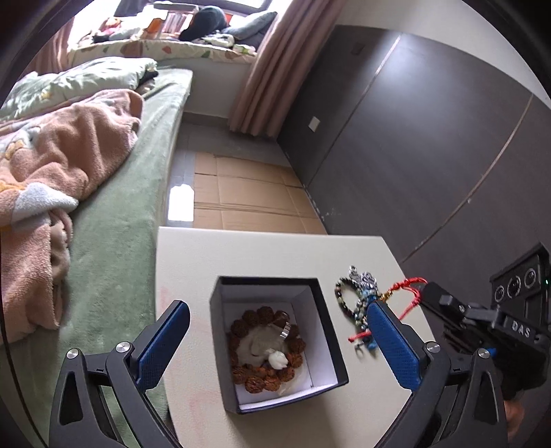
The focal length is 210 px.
### Report the depth value at point (170, 114). (Unit: inches)
19 inches.

### Is point (403, 148) more than 66 inches from where the picture was taken? True or false?
False.

### How far into the scene is point (229, 200), counting from the camera, in inches?
39 inches.

### Could you tell me how far apart point (403, 148) and point (170, 114) really are, in inches?
33 inches.

### How far is point (388, 403) away from point (178, 99), in inches?
38 inches.

### the camera and point (216, 413) less than 10 inches apart? True or false?
True.

